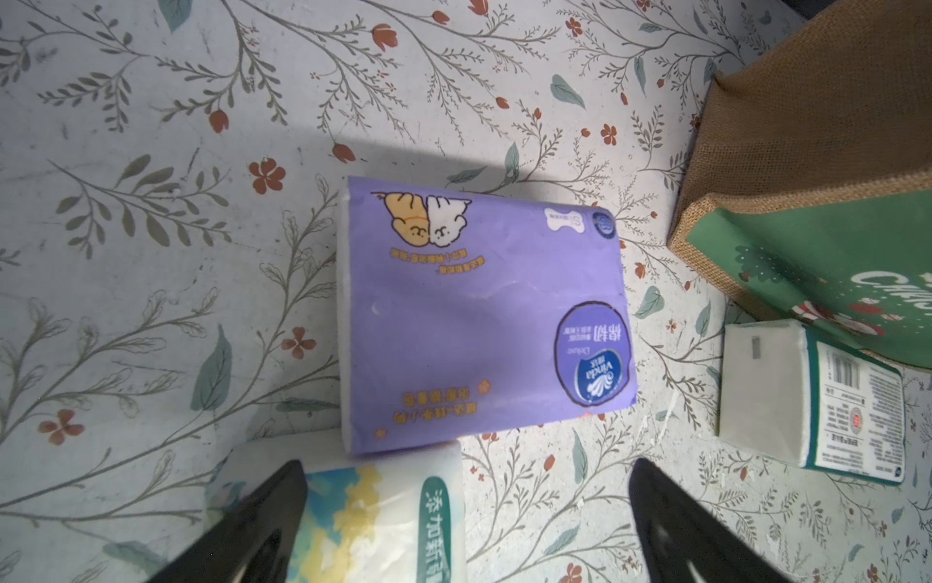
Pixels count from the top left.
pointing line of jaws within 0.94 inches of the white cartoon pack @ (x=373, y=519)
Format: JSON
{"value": false}
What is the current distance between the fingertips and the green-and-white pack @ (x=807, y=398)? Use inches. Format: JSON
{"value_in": 10.1}
